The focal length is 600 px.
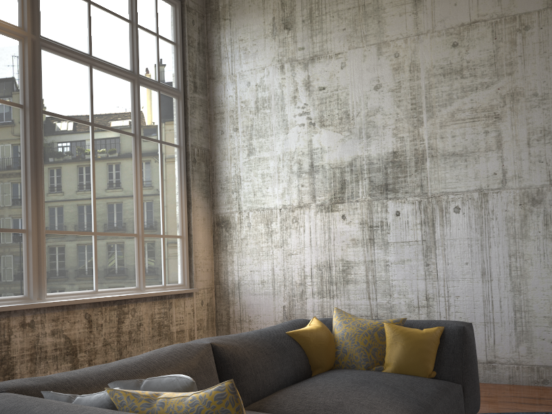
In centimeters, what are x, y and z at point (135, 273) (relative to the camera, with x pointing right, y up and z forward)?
(-143, -68, 610)

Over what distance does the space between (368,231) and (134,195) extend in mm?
2470

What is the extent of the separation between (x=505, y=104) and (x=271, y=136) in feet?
8.36

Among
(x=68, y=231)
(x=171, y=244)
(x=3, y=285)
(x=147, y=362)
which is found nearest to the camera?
(x=147, y=362)

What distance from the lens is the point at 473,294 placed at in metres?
5.78

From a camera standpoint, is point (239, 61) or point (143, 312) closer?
point (143, 312)

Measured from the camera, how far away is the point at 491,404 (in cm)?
482

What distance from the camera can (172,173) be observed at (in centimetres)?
679

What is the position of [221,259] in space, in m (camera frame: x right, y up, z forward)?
(-0.65, -0.63, 7.17)

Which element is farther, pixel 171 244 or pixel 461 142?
pixel 171 244

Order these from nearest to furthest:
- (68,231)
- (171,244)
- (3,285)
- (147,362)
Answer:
(147,362) → (3,285) → (68,231) → (171,244)

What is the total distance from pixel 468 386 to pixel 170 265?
3960mm

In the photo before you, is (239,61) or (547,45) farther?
(239,61)

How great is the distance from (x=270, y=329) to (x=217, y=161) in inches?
158

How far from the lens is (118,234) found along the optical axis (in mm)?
5927

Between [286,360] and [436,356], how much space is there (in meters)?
0.89

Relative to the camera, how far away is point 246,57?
720 cm

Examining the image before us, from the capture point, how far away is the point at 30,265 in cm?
496

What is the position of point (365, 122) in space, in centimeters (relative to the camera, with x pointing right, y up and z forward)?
(95, 90, 643)

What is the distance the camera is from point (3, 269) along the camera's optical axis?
15.6ft

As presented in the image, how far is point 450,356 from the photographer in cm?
343

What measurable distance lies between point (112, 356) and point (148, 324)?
586 mm

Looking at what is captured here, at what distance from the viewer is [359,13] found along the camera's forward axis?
6.56m
